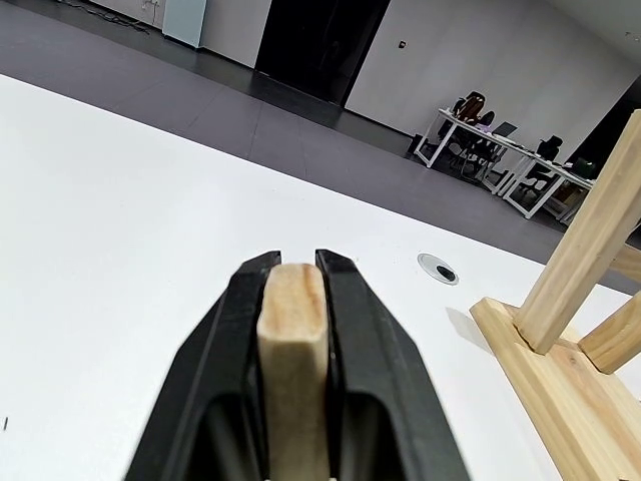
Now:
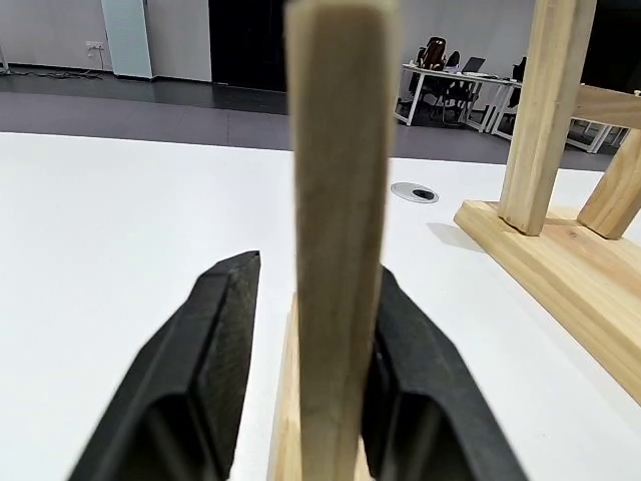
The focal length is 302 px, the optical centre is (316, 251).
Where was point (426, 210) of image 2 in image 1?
[446, 292]
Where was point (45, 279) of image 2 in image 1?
[107, 294]
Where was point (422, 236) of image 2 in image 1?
[439, 321]
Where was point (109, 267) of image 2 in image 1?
[166, 293]
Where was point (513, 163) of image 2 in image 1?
[541, 285]
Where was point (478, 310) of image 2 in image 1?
[482, 420]
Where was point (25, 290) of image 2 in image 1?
[88, 303]
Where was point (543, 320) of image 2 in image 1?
[535, 443]
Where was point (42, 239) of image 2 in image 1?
[104, 244]
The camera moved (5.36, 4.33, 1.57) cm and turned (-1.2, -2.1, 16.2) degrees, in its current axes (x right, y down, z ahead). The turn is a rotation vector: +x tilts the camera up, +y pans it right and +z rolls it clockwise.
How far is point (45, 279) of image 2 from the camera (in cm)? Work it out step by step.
Same point in image 1: (107, 294)
Lens distortion: small
With the camera's turn undone = (107, 294) rotated by (1.2, 2.1, -16.2) degrees = (142, 340)
Parallax in x = 142 − 45 = 97 px
Pixels from centre = 142 − 316 = -174 px
Depth = (focal length × move right − pixels from centre × move ahead) / parallax = (302 × 5.36 − (-174) × 1.57) / 97 = (1618.72 − (-273.18)) / 97 = 1891.9 / 97 = 19.5 cm
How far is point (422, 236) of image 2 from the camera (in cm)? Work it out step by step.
Same point in image 1: (439, 321)
Lens distortion: small
With the camera's turn undone = (439, 321) rotated by (1.2, 2.1, -16.2) degrees = (466, 276)
Parallax in x = 466 − 422 = 44 px
Pixels from centre = 466 − 316 = 150 px
Depth = (focal length × move right − pixels from centre × move ahead) / parallax = (302 × 5.36 − 150 × 1.57) / 44 = (1618.72 − 235.5) / 44 = 1383.22 / 44 = 31.4 cm
